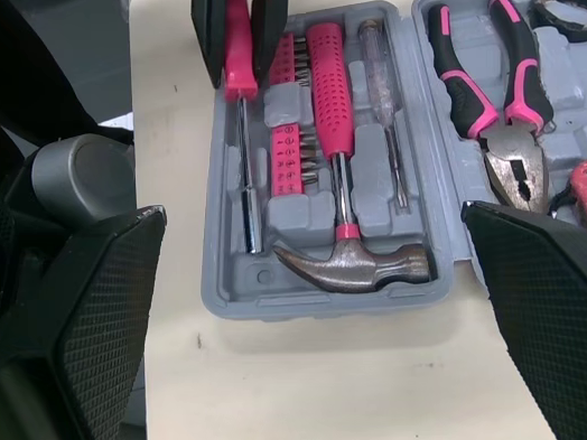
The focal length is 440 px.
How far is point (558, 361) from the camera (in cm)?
6.9
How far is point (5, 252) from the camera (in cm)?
29.9
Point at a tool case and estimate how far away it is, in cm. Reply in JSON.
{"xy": [585, 76], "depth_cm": 25.4}
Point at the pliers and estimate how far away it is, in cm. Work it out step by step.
Location: (514, 162)
Edges: (451, 119), (545, 95)
Size in the image = √((545 − 451)² + (119 − 95)²) = 97 px
Physical size ≈ 5.0 cm
Depth = focal length × physical size / size in the image = 440 × 5.0 / 97 = 22.7 cm
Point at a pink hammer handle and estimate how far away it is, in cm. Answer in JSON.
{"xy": [241, 84], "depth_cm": 24.8}
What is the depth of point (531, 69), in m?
0.24
